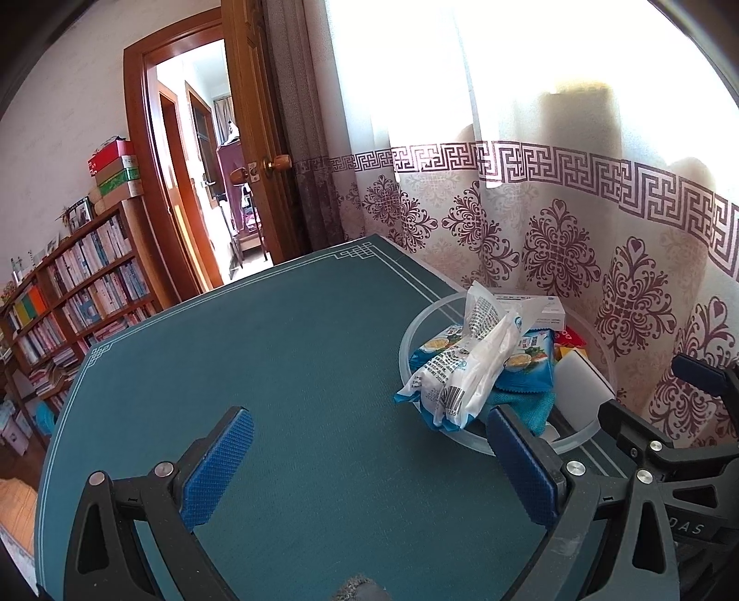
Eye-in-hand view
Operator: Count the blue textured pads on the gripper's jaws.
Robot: Two blue pads
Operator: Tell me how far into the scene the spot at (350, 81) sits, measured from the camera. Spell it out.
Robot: Fifty-one centimetres.
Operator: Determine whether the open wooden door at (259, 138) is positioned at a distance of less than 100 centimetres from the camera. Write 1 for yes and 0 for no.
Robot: 1
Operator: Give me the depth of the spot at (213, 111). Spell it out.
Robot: Two hundred ninety-six centimetres.
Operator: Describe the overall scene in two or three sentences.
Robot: A dark green table with a pale decorative border fills most of the view, and a clear round container holding packets and other items sits on its right side. Behind it are a patterned curtain over a bright window and a wooden door opening to a hallway, with a bookcase full of books on the left. A black gripper's jaws reach in from the bottom of the photo.
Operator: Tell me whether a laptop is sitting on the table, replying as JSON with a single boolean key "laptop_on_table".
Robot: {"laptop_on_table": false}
